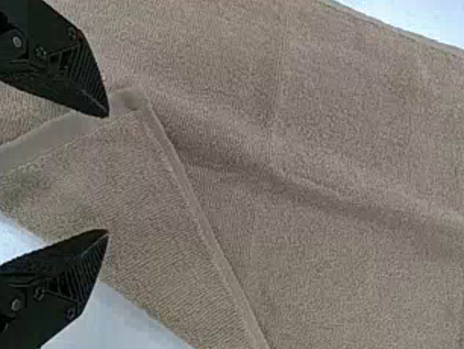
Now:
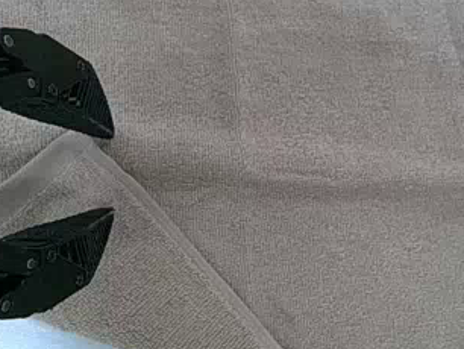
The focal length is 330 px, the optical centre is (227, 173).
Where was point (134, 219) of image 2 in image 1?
[162, 181]
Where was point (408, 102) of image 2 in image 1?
[420, 145]
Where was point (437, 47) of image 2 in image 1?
[456, 104]
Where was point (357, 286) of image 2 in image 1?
[338, 293]
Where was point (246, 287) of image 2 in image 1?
[242, 269]
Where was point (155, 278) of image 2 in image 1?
[165, 240]
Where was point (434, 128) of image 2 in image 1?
[437, 173]
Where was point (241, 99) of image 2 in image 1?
[278, 103]
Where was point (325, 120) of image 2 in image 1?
[345, 141]
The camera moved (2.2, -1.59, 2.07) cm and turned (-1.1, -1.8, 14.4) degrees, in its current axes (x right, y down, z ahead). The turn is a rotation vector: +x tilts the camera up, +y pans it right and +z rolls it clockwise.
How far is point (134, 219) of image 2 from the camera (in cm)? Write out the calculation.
Same point in image 1: (162, 181)
Lens distortion: small
Corrected for the turn = (162, 181) rotated by (1.1, 1.8, -14.4) degrees = (176, 189)
Parallax in x = 176 − 134 = 42 px
Pixels from centre = 176 − 227 = -51 px
Depth = (focal length × move right − pixels from centre × move ahead) / parallax = (330 × 2.2 − (-51) × 2.07) / 42 = (726 − (-105.57)) / 42 = 831.57 / 42 = 19.8 cm
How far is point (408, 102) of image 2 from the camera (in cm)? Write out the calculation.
Same point in image 1: (420, 145)
Lens distortion: small
Corrected for the turn = (420, 145) rotated by (1.1, 1.8, -14.4) degrees = (421, 89)
Parallax in x = 421 − 408 = 13 px
Pixels from centre = 421 − 227 = 194 px
Depth = (focal length × move right − pixels from centre × move ahead) / parallax = (330 × 2.2 − 194 × 2.07) / 13 = (726 − 401.58) / 13 = 324.42 / 13 = 25.0 cm
